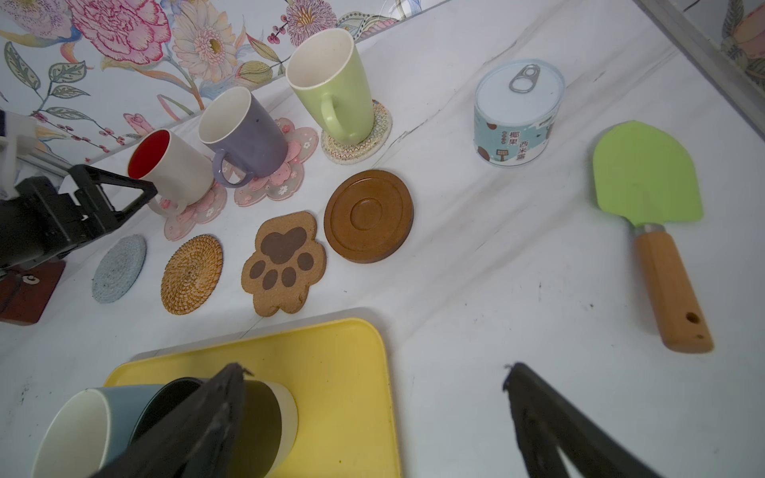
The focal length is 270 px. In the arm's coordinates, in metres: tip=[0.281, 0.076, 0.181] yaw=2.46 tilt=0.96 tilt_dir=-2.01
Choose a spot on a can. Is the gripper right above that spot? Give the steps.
Can: at (519, 92)
Where the gripper would land: (433, 369)
Gap right in the picture ≈ 0.110 m
Gap up in the picture ≈ 0.213 m
Picture right, in the arm's axes = (cos(yaw), sin(yaw)) = (cos(2.46), sin(2.46)) = (-0.777, 0.630)
Picture up, in the arm's axes = (-sin(yaw), cos(yaw)) = (-0.630, -0.777)
Move = gap right · picture right + gap up · picture up = 0.110 · (-0.777, 0.630) + 0.213 · (-0.630, -0.777) = (-0.220, -0.096) m
Goal = tip + move = (0.281, 0.076) + (-0.220, -0.096) = (0.061, -0.020) m
Length of the move = √((-0.220)² + (-0.096)²) = 0.240 m
Lined up (within 0.02 m)? 0.240 ≥ 0.02, so no
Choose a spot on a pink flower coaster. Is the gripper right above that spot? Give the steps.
Pink flower coaster: at (277, 186)
Where the gripper would land: (433, 369)
Gap right in the picture ≈ -0.198 m
Gap up in the picture ≈ 0.223 m
Picture right, in the arm's axes = (cos(yaw), sin(yaw)) = (cos(2.46), sin(2.46)) = (-0.777, 0.630)
Picture up, in the arm's axes = (-sin(yaw), cos(yaw)) = (-0.630, -0.777)
Move = gap right · picture right + gap up · picture up = -0.198 · (-0.777, 0.630) + 0.223 · (-0.630, -0.777) = (0.013, -0.298) m
Goal = tip + move = (0.281, 0.076) + (0.013, -0.298) = (0.294, -0.222) m
Length of the move = √(0.013² + (-0.298)²) = 0.298 m
Lined up (within 0.02 m)? 0.298 ≥ 0.02, so no
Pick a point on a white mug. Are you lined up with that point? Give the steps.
White mug: at (165, 161)
Where the gripper would land: (433, 369)
Gap right in the picture ≈ -0.328 m
Gap up in the picture ≈ 0.244 m
Picture right, in the arm's axes = (cos(yaw), sin(yaw)) = (cos(2.46), sin(2.46)) = (-0.777, 0.630)
Picture up, in the arm's axes = (-sin(yaw), cos(yaw)) = (-0.630, -0.777)
Move = gap right · picture right + gap up · picture up = -0.328 · (-0.777, 0.630) + 0.244 · (-0.630, -0.777) = (0.101, -0.396) m
Goal = tip + move = (0.281, 0.076) + (0.101, -0.396) = (0.382, -0.320) m
Length of the move = √(0.101² + (-0.396)²) = 0.409 m
Lined up (within 0.02 m)? 0.409 ≥ 0.02, so no
